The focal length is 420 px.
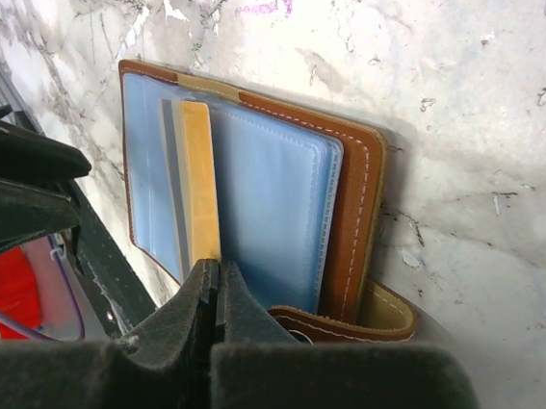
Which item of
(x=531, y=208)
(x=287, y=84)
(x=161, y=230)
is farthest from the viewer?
(x=161, y=230)

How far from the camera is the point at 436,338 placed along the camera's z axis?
10.7 centimetres

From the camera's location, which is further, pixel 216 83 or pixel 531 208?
pixel 216 83

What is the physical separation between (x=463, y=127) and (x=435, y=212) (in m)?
0.020

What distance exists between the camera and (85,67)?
259 millimetres

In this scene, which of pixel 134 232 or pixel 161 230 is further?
pixel 134 232

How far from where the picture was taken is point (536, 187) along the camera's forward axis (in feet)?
0.271

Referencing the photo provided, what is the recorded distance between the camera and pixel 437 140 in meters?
0.095

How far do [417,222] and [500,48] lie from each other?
4.1 centimetres

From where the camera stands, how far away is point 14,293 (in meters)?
0.683

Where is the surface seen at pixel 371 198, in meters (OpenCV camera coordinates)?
(0.023, -0.001, 0.102)

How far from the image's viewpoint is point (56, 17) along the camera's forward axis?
0.281 meters

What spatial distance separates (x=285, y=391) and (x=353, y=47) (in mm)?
93

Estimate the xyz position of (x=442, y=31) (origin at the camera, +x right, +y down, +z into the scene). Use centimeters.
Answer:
(3.4, -3.5, 8.9)

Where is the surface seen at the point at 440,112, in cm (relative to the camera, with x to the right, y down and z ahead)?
(3.6, -2.0, 9.3)

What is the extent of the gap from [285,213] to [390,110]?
4.1 cm

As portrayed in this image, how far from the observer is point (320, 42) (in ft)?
0.371

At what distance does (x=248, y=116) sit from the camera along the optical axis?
0.421 ft

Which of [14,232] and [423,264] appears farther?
[14,232]

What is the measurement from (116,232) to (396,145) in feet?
0.779

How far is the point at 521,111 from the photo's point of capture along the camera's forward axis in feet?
0.268

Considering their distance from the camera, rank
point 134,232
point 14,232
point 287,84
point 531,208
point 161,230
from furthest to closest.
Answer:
point 134,232, point 161,230, point 14,232, point 287,84, point 531,208

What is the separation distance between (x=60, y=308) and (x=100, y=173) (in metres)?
0.355
